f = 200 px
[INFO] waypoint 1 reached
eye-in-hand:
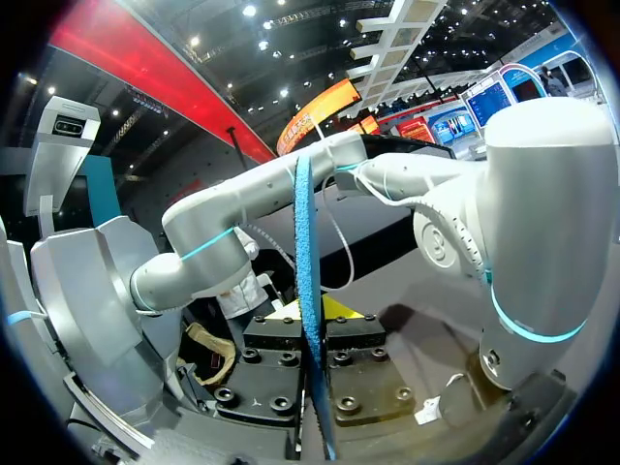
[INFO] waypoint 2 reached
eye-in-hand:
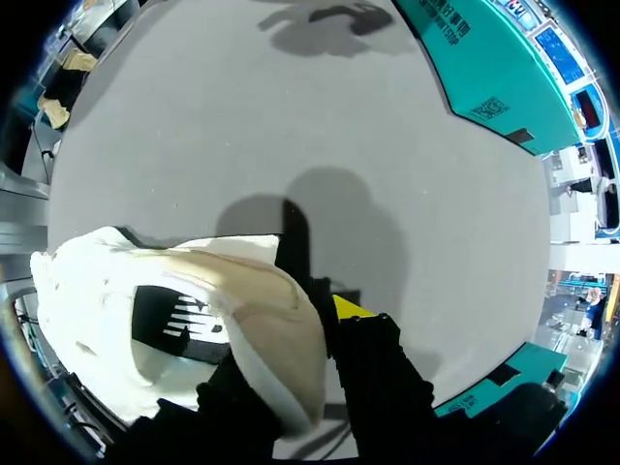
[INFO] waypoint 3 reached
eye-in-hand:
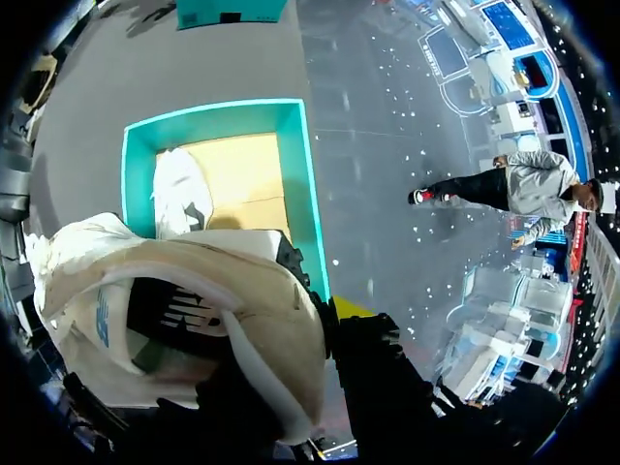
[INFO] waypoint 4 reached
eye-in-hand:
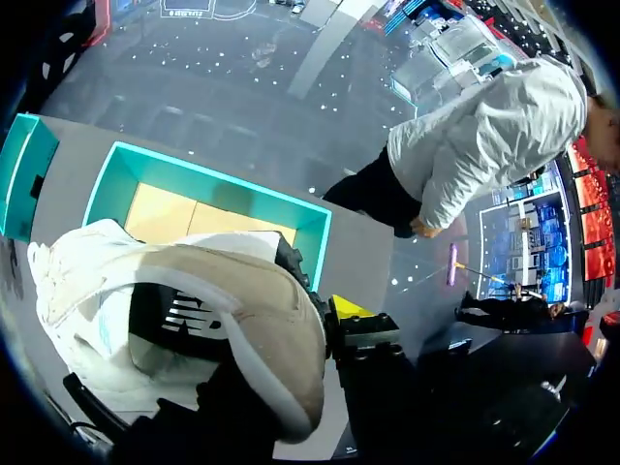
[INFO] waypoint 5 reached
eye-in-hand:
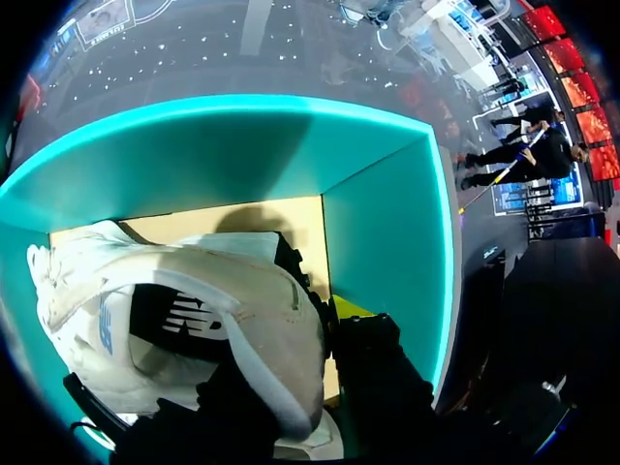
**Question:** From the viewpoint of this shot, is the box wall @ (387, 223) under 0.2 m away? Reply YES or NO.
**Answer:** YES

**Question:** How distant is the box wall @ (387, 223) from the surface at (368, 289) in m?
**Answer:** roughly 0.05 m

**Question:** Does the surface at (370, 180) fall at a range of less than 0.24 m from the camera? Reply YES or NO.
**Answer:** YES

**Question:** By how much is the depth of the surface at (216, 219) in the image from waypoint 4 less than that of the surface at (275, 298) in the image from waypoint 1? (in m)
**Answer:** 1.90 m

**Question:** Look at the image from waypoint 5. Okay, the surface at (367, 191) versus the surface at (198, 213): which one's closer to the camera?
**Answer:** the surface at (367, 191)

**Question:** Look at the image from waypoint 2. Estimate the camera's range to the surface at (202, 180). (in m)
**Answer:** roughly 0.15 m

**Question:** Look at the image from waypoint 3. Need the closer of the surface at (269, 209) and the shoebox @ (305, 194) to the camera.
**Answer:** the shoebox @ (305, 194)

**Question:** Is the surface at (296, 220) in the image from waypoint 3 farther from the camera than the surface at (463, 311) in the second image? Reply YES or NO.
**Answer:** YES

